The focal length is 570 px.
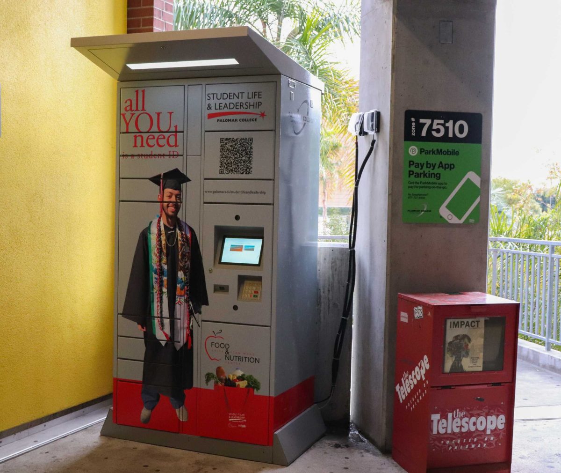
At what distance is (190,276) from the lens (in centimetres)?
351

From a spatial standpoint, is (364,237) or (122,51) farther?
(364,237)

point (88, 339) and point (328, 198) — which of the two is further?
point (328, 198)

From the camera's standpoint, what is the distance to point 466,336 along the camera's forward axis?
307cm

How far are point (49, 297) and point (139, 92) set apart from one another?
4.78 feet

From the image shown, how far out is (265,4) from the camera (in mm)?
8766

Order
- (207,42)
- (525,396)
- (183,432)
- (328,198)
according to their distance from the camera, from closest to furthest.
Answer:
(207,42) → (183,432) → (525,396) → (328,198)

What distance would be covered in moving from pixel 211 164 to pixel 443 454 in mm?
2094

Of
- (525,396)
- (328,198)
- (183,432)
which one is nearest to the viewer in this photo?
(183,432)

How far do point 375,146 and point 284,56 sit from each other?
0.81 meters

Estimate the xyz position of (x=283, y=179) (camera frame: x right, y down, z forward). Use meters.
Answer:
(0.02, -0.33, 3.36)

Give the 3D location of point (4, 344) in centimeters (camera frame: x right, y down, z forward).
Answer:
(-164, 64, 340)

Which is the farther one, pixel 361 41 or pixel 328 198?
pixel 328 198

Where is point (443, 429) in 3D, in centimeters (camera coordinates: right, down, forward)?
(87, 103, 306)

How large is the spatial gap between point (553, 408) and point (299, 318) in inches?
90.0

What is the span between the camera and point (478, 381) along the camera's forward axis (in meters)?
3.09

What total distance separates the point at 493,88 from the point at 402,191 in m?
0.84

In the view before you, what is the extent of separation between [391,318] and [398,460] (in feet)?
2.67

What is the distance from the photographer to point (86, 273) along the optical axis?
4098 mm

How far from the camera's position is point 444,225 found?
3475mm

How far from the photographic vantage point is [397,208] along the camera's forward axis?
3420 mm

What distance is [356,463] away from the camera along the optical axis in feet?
10.9

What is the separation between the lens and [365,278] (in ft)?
12.4
